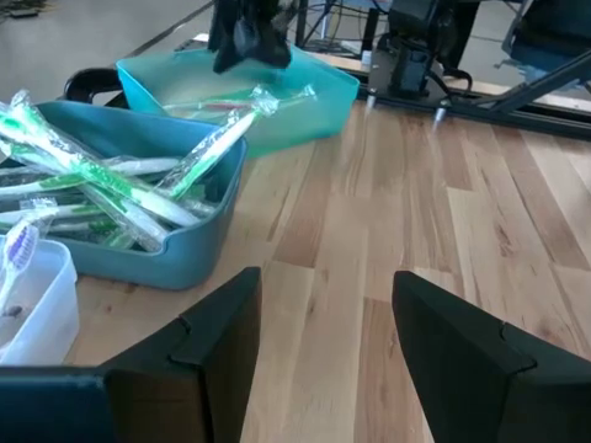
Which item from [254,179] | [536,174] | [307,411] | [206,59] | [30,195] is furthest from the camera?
[206,59]

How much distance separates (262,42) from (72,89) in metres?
0.269

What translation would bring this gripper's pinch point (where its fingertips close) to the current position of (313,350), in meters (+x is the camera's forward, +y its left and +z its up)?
(0.178, -0.003, -0.073)

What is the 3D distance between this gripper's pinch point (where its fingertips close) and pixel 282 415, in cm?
17.4

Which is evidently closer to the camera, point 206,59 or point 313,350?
point 313,350

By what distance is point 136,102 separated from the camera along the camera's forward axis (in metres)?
0.468

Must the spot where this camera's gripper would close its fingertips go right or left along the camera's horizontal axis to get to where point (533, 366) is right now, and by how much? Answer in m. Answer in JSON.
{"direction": "right", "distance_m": 0.026}

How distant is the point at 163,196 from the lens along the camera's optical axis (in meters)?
0.319

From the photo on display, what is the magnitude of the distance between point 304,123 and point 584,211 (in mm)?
346

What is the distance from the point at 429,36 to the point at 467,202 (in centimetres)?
25.7

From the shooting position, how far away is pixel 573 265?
0.390 meters

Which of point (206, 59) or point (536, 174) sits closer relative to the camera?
point (536, 174)

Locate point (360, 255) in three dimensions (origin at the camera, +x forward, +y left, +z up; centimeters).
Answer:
(36.8, -5.9, -3.1)

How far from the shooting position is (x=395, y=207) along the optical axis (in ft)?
1.415

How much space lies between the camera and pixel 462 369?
72 millimetres

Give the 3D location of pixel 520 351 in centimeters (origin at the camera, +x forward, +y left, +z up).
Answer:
(6.3, -3.6, -2.1)

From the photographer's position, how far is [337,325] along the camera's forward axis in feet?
1.004

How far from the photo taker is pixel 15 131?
11.14 inches

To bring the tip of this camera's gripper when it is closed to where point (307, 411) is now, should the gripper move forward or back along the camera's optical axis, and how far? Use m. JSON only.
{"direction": "forward", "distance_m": 0.143}

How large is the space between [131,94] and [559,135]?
62.1cm

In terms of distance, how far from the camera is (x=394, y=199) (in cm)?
44.1

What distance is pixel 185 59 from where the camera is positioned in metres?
0.543

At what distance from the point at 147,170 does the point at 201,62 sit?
0.946ft

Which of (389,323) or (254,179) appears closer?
(389,323)

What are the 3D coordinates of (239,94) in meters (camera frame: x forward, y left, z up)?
(0.600, 0.084, 0.192)

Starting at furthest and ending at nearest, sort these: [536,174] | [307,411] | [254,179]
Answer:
[536,174], [254,179], [307,411]

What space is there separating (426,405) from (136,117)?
1.150 feet
